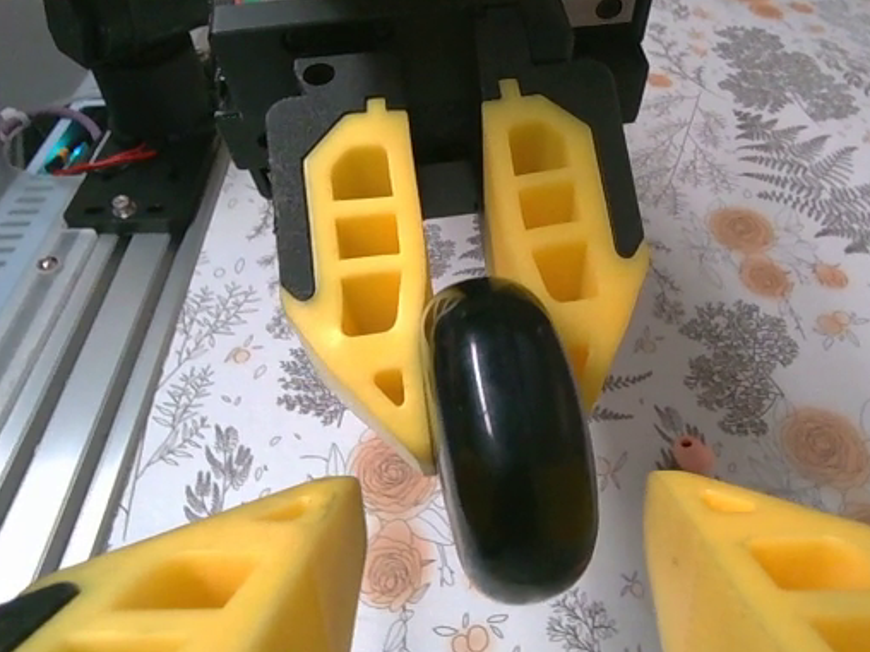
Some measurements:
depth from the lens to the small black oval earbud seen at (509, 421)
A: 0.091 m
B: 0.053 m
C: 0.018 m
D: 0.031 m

A

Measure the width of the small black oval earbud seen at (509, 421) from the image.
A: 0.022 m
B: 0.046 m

A

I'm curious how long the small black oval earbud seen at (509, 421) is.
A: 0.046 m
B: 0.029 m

A

